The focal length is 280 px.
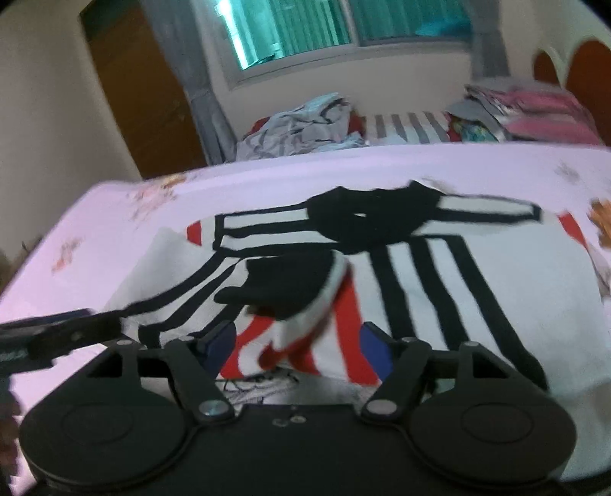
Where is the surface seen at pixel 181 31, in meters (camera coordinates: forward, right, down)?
(1.243, -0.760, -1.445)

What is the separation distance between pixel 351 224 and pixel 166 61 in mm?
2069

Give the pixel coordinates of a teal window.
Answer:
[343, 27]

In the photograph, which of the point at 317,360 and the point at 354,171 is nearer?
the point at 317,360

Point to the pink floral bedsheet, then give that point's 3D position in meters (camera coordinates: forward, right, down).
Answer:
(114, 213), at (0.541, -0.426, -0.104)

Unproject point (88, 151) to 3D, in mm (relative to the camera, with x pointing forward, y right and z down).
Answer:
(1779, -1812, -914)

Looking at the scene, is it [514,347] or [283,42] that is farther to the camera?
[283,42]

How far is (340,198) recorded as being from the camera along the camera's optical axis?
33.6 cm

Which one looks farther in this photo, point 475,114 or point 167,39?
point 167,39

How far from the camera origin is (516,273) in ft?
0.610

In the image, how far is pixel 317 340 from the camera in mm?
194

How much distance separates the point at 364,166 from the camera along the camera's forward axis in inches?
15.65

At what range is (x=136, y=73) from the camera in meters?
1.563

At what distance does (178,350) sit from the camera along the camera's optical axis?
0.082 metres

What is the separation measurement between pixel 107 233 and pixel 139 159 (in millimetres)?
2106

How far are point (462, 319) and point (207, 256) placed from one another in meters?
0.266

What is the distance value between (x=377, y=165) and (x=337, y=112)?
1.045m

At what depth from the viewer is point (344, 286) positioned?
0.734 feet

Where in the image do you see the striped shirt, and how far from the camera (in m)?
(401, 275), 0.222 m

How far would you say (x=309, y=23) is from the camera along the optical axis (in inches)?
52.21
